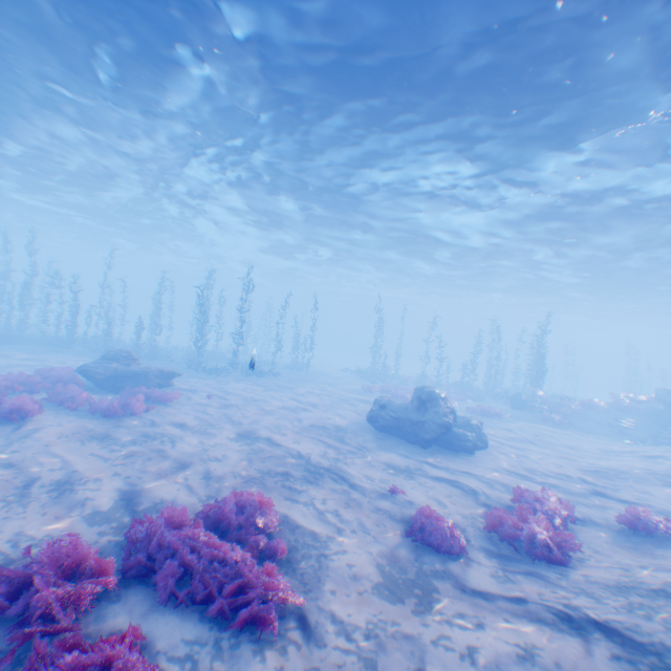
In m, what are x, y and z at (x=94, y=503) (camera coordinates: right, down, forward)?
(-4.71, 3.30, 6.57)

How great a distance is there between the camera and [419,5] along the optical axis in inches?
343

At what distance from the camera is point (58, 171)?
78.8 feet

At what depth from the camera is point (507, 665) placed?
13.0 ft

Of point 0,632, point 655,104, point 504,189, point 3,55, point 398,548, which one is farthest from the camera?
point 504,189

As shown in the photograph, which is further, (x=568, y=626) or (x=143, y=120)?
(x=143, y=120)

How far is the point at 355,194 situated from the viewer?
20672 millimetres

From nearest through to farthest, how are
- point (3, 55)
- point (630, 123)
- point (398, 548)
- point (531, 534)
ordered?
1. point (398, 548)
2. point (531, 534)
3. point (630, 123)
4. point (3, 55)

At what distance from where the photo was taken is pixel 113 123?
16.5 meters

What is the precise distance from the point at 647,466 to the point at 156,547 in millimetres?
16903

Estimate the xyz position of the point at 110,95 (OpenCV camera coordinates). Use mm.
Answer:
(-9641, -10270, 14383)

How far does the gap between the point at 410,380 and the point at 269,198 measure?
21.6 metres

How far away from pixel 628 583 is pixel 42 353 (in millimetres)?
29193

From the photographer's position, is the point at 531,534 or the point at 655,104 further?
the point at 655,104

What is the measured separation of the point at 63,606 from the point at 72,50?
16.9 metres

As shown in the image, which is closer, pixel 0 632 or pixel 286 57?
pixel 0 632

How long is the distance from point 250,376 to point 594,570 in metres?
21.7

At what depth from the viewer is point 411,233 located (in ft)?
86.3

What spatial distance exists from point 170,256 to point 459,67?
175 feet

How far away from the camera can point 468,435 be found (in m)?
13.7

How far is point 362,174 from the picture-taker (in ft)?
59.3

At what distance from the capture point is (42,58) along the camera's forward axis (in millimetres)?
12672

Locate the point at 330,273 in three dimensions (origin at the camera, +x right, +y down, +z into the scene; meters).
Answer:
(-0.68, -8.98, 48.31)
